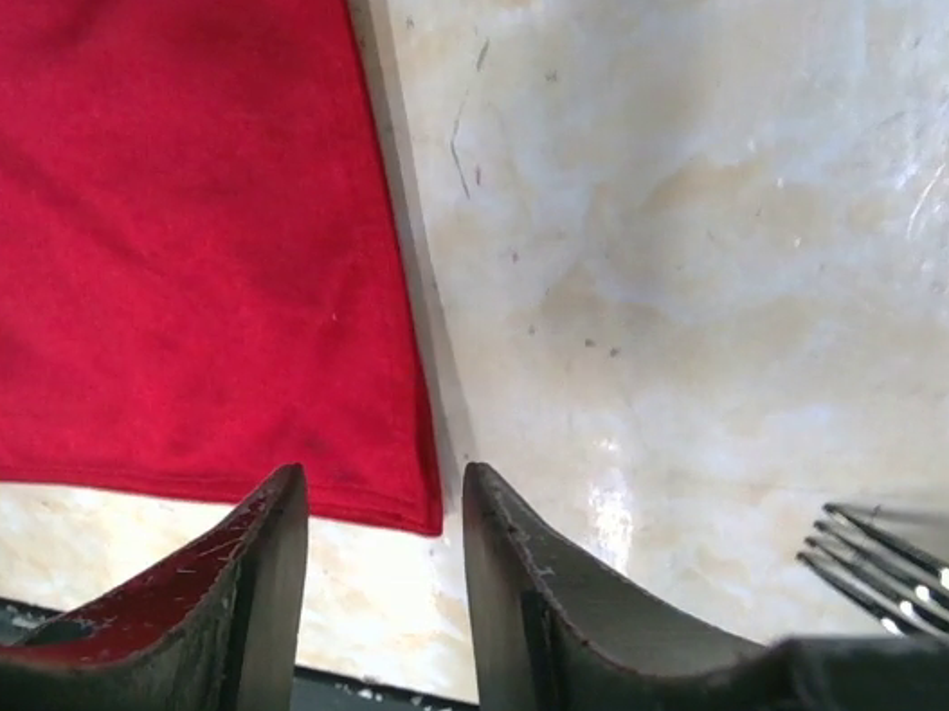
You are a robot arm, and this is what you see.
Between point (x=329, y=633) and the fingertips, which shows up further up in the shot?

the fingertips

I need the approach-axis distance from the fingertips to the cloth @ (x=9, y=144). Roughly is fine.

9 centimeters

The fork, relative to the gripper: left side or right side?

right

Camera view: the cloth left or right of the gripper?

left

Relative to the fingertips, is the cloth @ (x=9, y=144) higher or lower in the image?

higher

